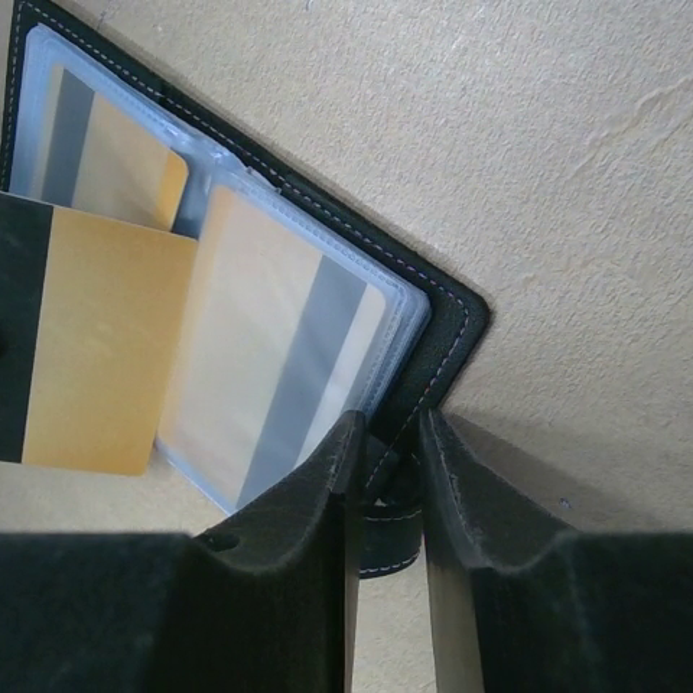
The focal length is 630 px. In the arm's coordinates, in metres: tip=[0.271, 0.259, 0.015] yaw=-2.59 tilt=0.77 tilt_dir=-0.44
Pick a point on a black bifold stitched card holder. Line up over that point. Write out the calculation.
Black bifold stitched card holder: at (350, 325)
Going straight down, the gripper lands at: (393, 419)
Offset right in the picture ~ -0.010 m
Offset up in the picture ~ 0.022 m
Picture right, in the arm's axes = (cos(yaw), sin(yaw)) = (cos(-2.59), sin(-2.59)) = (-0.852, -0.524)
Picture up, in the arm's axes = (-sin(yaw), cos(yaw)) = (0.524, -0.852)
Move = offset right * picture right + offset up * picture up = -0.010 * (-0.852, -0.524) + 0.022 * (0.524, -0.852) = (0.020, -0.014) m
Target = tip + move = (0.271, 0.259) + (0.020, -0.014) = (0.291, 0.245) m
Length of the move = sqrt(0.020**2 + (-0.014)**2) = 0.024 m
Lined up already (within 0.02 m)? 0.024 >= 0.02, so no
